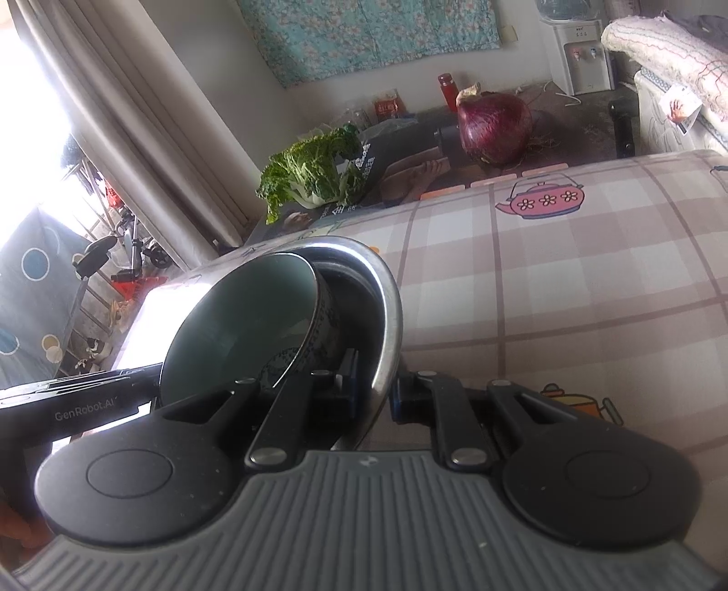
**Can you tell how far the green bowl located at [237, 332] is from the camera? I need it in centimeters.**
18.8 centimeters

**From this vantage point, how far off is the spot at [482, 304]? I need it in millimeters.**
206 millimeters

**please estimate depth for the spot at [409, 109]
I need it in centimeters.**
174.0 centimeters

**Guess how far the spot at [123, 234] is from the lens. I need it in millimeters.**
1691 millimeters

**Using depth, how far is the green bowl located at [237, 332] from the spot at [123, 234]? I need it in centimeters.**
210.1 centimeters

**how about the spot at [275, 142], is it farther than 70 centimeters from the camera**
yes

